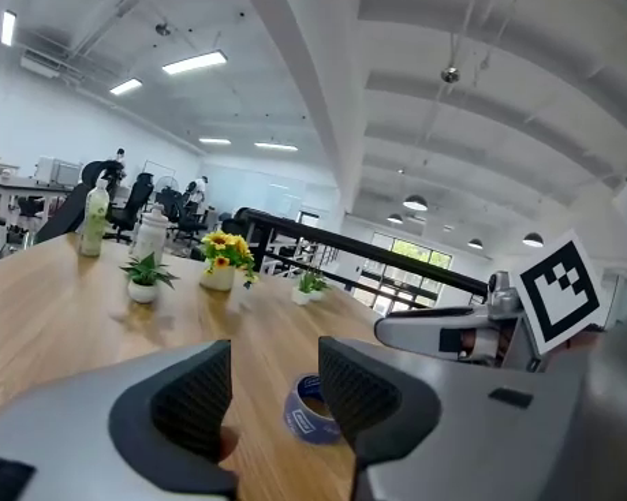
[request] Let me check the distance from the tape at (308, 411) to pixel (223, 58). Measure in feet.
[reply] approximately 10.4 ft
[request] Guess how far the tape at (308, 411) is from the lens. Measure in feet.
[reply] approximately 0.7 ft
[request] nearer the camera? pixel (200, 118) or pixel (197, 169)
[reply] pixel (200, 118)
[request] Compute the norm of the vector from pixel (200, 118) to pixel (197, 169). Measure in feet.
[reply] approximately 5.0 ft
